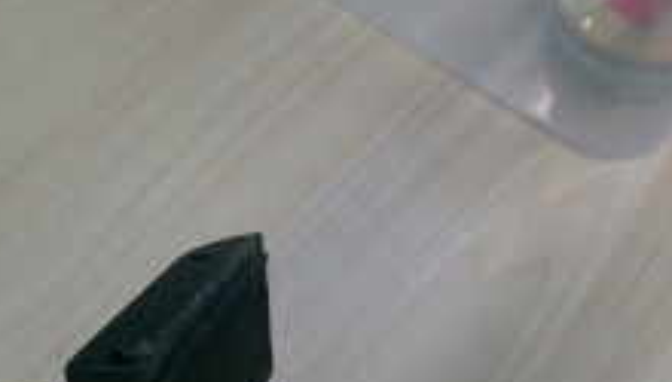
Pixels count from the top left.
Which is nearest the camera out of the spot at x=276, y=368 and the spot at x=187, y=377? Answer in JSON.
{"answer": "spot at x=187, y=377"}
Quick one: depth of the spot at x=276, y=145, in cm? Answer in JSON.
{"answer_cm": 25.9}
From where the camera stands, is the spot at x=410, y=41 or the spot at x=658, y=249 closer? Answer in JSON.
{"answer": "spot at x=658, y=249"}
hey which is further back, the spot at x=99, y=87 or the spot at x=557, y=172
Answer in JSON.
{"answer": "spot at x=99, y=87"}
Between the spot at x=410, y=41 and the spot at x=276, y=145, how far is it, in cm? Answer in JSON.
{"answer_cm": 6.8}
What's the distance between the spot at x=557, y=172 and the spot at x=276, y=368, in cm? Answer in JSON.
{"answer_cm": 11.9}
How far off is the spot at x=99, y=87 from the spot at x=658, y=249, in cm? Answer in JSON.
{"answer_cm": 22.4}
